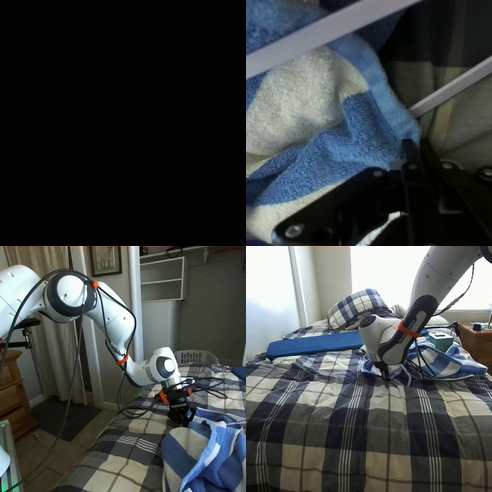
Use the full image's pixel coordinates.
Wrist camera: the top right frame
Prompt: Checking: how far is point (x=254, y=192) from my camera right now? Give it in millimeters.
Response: 194 mm

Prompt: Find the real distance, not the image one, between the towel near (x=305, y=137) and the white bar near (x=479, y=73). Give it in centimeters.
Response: 12.6 cm

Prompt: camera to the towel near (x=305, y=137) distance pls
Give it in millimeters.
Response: 186 mm

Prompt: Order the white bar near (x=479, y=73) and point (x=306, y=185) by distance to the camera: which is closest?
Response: the white bar near (x=479, y=73)

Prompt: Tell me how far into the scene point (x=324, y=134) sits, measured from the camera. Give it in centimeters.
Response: 18.0 cm

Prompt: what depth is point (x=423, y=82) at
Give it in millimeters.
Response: 173 mm

